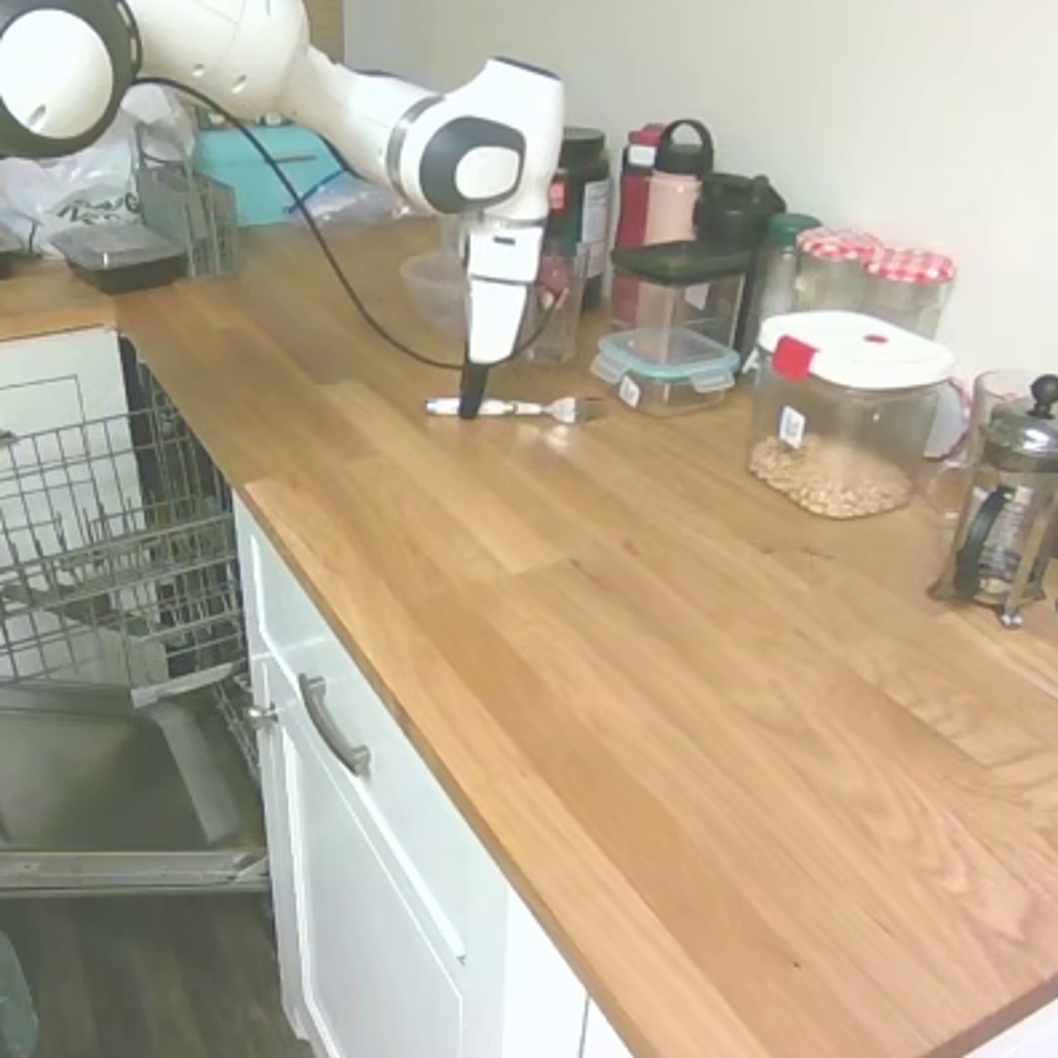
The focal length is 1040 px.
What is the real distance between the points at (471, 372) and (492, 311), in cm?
11.1
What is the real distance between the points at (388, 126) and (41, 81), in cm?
38.4
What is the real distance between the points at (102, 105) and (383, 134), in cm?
34.5
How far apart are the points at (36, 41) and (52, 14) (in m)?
0.018
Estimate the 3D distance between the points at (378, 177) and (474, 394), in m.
0.245
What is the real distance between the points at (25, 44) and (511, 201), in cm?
49.0
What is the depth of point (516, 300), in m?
0.957
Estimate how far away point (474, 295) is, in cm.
95.5
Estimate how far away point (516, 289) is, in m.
0.957
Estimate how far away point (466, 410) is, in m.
1.092
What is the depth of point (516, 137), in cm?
90.3
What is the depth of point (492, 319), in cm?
96.1
